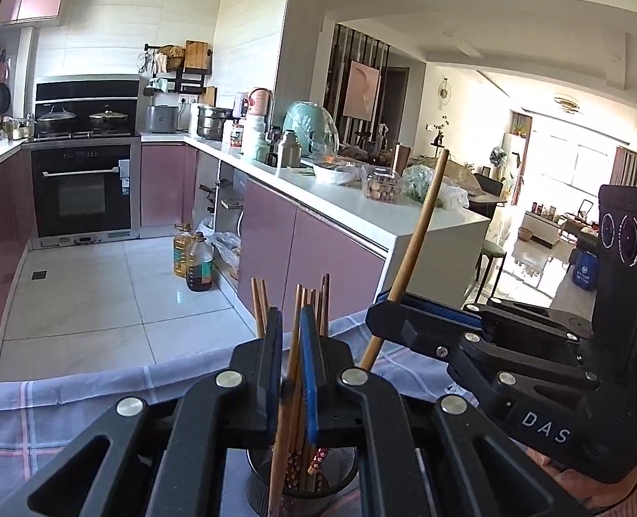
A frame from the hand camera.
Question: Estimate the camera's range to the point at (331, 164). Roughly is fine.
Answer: 4 feet

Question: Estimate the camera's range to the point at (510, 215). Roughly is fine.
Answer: 16 feet

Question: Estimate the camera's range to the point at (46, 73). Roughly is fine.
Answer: 5 feet

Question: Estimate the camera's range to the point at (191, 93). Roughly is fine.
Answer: 8 feet

